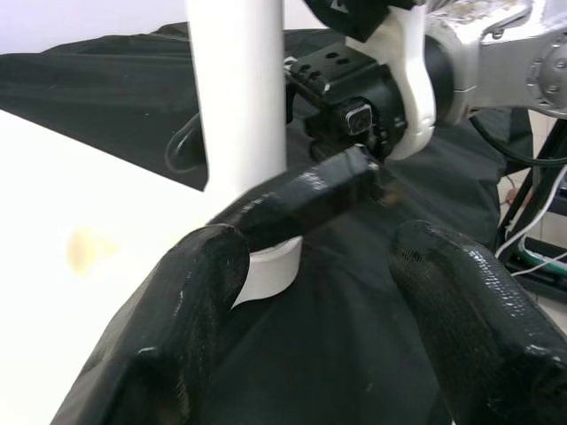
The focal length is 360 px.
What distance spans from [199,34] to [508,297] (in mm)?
143

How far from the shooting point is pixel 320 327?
0.191 metres

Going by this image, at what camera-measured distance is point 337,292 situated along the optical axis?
0.680 feet

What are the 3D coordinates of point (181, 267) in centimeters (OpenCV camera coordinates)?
(-2.0, 1.0, 6.8)

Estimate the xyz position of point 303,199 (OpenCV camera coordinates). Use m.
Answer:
(0.006, -0.005, 0.122)

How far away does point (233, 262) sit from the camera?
0.090 m

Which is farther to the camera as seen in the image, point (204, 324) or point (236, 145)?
point (236, 145)

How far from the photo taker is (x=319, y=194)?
124mm

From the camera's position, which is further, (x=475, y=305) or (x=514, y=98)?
(x=514, y=98)

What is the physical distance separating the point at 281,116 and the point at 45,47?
0.454 m

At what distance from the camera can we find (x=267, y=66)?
150mm

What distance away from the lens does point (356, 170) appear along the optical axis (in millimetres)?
132

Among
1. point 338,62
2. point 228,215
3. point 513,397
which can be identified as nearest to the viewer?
point 513,397

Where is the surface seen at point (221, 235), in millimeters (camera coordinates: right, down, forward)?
(-15, 5, 86)

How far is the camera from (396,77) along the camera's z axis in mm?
159

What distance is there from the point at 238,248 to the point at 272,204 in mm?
31

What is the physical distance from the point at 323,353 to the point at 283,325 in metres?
0.026

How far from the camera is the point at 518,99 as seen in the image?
18.6 centimetres

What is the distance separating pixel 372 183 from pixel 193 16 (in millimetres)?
99

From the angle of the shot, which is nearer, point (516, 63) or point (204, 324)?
point (204, 324)

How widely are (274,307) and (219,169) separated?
8.3 centimetres

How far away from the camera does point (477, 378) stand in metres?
0.060

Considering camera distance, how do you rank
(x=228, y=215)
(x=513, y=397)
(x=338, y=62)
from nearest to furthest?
1. (x=513, y=397)
2. (x=228, y=215)
3. (x=338, y=62)
